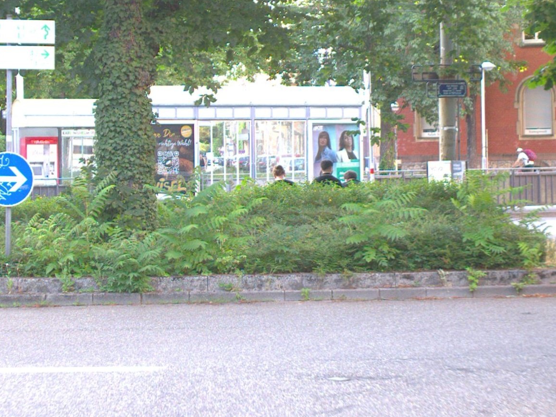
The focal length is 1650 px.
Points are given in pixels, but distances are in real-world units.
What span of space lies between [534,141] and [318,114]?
3853 centimetres

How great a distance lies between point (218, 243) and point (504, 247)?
3137 millimetres

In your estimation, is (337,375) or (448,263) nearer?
(337,375)

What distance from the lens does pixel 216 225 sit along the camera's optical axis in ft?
58.4

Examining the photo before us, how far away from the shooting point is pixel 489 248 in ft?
59.5

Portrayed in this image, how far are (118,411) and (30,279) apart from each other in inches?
320

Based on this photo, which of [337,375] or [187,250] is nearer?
[337,375]

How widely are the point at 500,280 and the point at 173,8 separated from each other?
5731 millimetres

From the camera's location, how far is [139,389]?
35.0 feet

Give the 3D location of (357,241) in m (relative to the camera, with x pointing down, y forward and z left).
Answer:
(0.36, 18.17, -0.87)

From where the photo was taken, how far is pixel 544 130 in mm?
72686

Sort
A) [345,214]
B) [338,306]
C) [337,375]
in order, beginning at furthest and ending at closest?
1. [345,214]
2. [338,306]
3. [337,375]

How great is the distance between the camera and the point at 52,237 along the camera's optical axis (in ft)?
64.4

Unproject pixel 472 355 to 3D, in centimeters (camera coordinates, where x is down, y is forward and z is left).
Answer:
(109, 1239, -146)

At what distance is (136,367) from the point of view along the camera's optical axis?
11702 millimetres

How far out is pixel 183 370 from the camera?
1145 centimetres

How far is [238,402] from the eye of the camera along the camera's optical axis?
1003cm

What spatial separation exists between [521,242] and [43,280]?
525 centimetres

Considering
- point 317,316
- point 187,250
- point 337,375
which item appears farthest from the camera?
point 187,250

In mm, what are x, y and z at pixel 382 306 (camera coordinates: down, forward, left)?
(976, 16605, -1050)

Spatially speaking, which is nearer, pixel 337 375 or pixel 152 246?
pixel 337 375

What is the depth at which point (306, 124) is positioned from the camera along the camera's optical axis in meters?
35.5

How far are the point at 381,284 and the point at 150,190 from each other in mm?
3524
